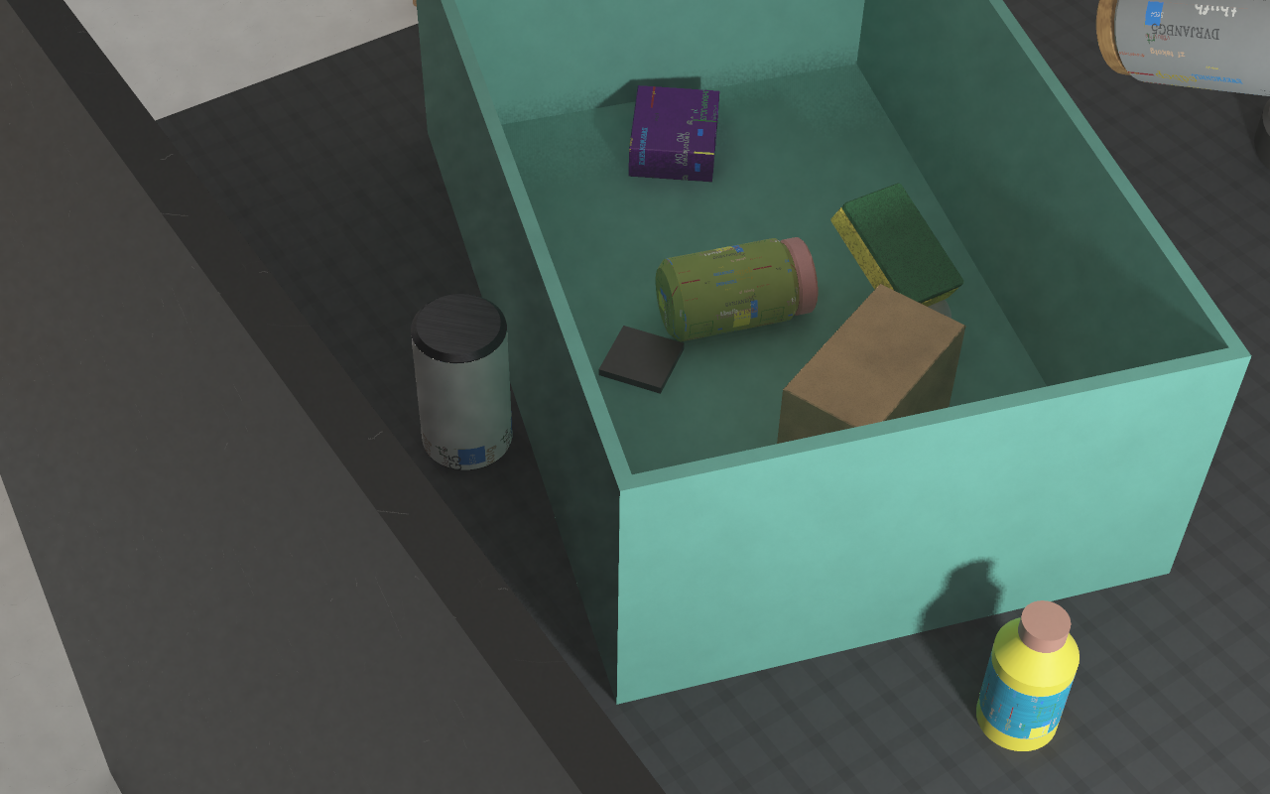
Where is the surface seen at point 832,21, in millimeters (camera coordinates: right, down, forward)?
(173, -328, 1630)

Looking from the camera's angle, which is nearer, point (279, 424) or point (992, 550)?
point (279, 424)

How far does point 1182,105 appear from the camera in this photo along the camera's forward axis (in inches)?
64.79

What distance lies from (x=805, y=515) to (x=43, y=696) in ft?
4.704

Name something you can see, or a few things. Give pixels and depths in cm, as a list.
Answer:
- sponge [897,246]: 138.9 cm
- can [462,381]: 127.6 cm

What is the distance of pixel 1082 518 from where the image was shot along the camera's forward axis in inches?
47.87

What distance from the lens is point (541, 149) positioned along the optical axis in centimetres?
158.8

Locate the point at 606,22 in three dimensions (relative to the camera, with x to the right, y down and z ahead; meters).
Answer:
(-0.024, -0.314, 1.561)

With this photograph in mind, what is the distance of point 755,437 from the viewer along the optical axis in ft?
4.506

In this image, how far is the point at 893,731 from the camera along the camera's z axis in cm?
120.9

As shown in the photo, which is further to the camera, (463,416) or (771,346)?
(771,346)

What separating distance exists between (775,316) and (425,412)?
0.933ft

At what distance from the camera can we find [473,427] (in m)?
1.313

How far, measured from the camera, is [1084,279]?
131.4cm

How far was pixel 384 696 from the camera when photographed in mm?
706

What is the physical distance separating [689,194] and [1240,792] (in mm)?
654

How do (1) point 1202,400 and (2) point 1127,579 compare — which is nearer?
(1) point 1202,400

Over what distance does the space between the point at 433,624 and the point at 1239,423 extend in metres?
0.951
